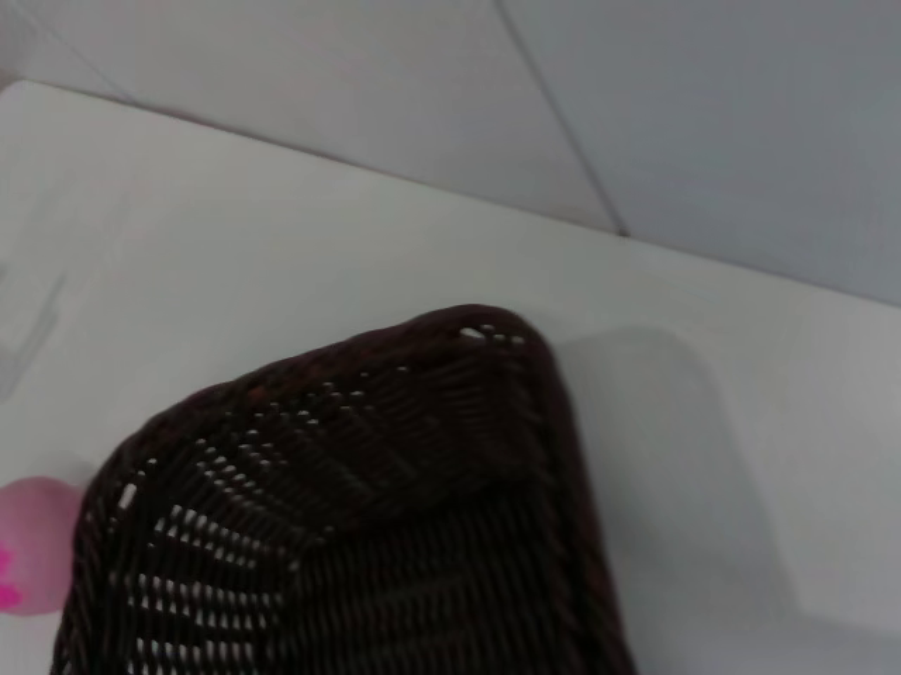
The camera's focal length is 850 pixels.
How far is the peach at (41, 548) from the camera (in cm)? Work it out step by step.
Real size ~ 6.8 cm
Opposite edges: (41, 477), (41, 613)
Size in pixels = 613 - 477 = 136 px
Distance = focal length * real size / size in pixels = 850 * 6.8 / 136 = 42.5 cm
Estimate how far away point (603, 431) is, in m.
0.373
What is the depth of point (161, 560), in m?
0.373
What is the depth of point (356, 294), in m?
0.464
